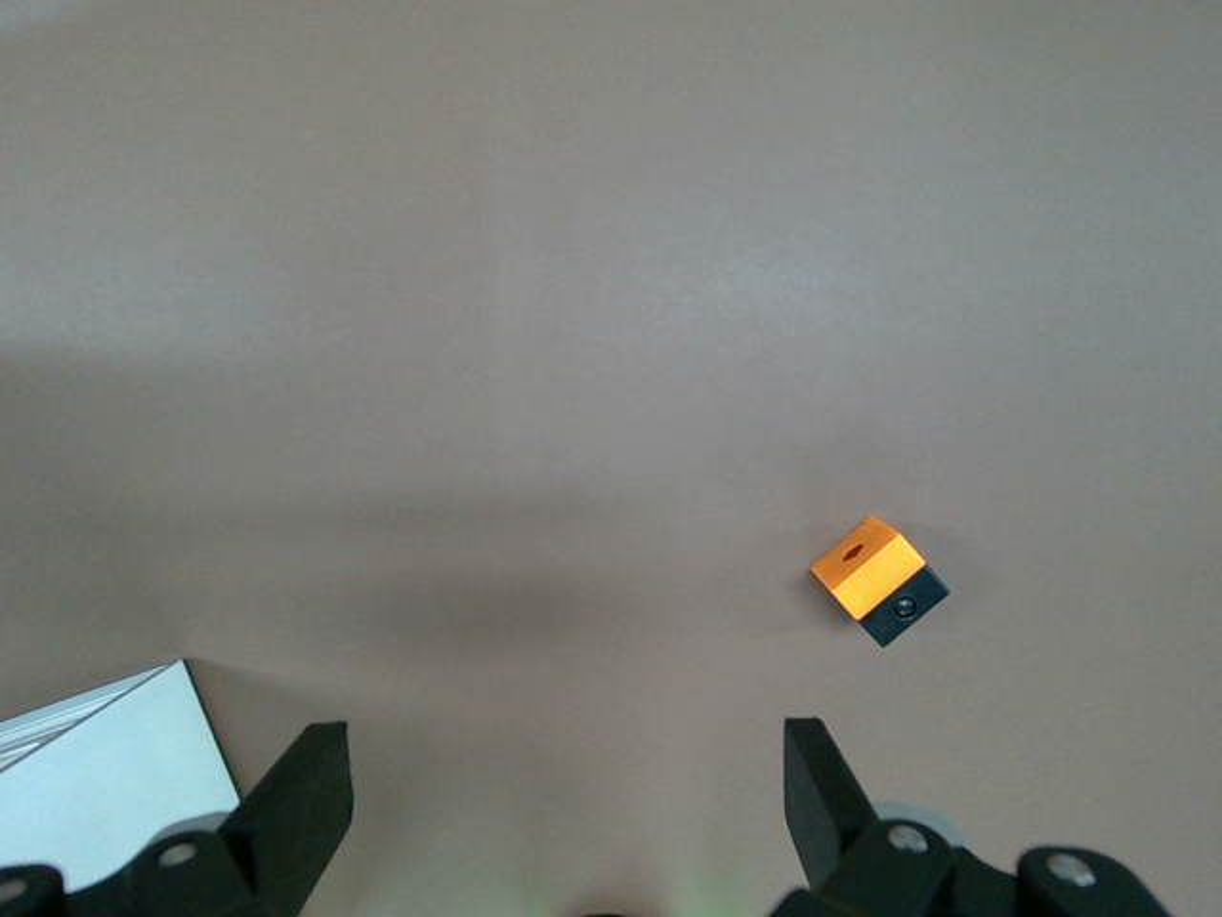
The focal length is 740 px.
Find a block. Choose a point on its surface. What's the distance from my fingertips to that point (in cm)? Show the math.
Where the fingertips would meet: pixel (566, 730), depth ~ 16.4 cm
Block: pixel (875, 574), depth ~ 57.8 cm
Ahead = object depth - fingertip depth = 57.8 - 16.4 = 41.4 cm
Right of the fingertips ~ 21.5 cm
Down from the fingertips ~ 2.9 cm
Distance = sqrt(ahead**2 + right**2 + down**2) = sqrt(41.4**2 + 21.5**2 + 2.9**2) = 46.7 cm
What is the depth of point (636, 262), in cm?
62.6
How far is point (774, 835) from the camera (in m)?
0.69
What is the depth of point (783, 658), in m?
0.67
